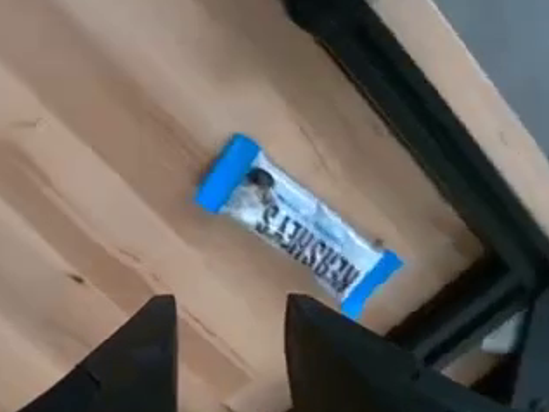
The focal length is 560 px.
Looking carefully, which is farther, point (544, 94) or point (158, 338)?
point (544, 94)

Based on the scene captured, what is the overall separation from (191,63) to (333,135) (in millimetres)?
67

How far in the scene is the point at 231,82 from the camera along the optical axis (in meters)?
0.23

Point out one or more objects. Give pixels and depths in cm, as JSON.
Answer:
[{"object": "black frame rail", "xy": [435, 326], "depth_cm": 26.9}, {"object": "blue-silver bar", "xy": [302, 231], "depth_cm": 24.9}]

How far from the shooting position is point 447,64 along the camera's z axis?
235 mm

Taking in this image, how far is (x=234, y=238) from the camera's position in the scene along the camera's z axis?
0.826 feet

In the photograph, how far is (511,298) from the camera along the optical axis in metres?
0.27

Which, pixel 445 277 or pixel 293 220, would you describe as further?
pixel 445 277

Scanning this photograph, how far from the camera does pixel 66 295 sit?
0.24 meters

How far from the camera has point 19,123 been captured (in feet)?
0.72

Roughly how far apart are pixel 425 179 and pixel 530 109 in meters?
1.07

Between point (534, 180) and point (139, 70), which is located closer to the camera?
point (139, 70)

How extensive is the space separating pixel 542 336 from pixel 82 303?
0.676ft

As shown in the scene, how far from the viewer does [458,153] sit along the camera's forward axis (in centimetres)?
24.1

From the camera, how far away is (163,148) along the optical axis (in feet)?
0.77

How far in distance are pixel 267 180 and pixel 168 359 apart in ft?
0.53

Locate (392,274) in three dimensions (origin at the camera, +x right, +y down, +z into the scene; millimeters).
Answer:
(52, 32, 270)

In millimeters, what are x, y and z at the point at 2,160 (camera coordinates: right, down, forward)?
(-115, -20, 223)
